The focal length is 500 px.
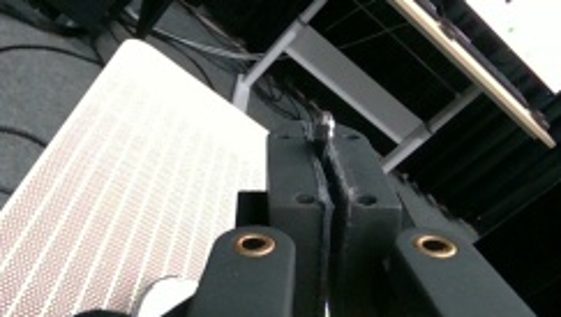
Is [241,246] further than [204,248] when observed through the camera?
No

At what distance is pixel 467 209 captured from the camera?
2791 millimetres

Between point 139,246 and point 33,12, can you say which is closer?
point 139,246

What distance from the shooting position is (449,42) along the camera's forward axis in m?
1.60

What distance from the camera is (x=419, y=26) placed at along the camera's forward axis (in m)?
1.58

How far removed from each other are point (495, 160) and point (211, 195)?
2.52 m

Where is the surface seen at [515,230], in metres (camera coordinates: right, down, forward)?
(0.767, 0.232, 1.666)

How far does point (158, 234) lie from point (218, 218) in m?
0.06

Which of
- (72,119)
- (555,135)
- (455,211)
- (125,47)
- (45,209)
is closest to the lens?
(45,209)

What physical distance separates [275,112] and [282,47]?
34.9 centimetres

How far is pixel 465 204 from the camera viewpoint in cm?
277.5

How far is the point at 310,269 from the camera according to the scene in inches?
3.29

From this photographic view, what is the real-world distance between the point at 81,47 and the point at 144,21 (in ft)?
0.71

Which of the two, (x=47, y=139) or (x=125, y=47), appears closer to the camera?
(x=125, y=47)

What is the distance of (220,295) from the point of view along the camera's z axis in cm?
6.1

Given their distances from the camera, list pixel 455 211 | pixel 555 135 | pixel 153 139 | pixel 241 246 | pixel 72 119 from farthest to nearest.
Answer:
pixel 455 211 > pixel 555 135 > pixel 153 139 > pixel 72 119 > pixel 241 246

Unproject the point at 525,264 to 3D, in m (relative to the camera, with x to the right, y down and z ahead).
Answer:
(0.822, 0.355, 1.723)

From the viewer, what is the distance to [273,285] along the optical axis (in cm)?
6.3

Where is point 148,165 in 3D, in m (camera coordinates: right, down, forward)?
(-0.092, 0.005, 0.347)

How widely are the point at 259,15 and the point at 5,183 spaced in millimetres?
1543

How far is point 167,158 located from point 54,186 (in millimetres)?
98

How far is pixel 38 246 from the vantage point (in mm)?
249

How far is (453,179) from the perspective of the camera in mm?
2706
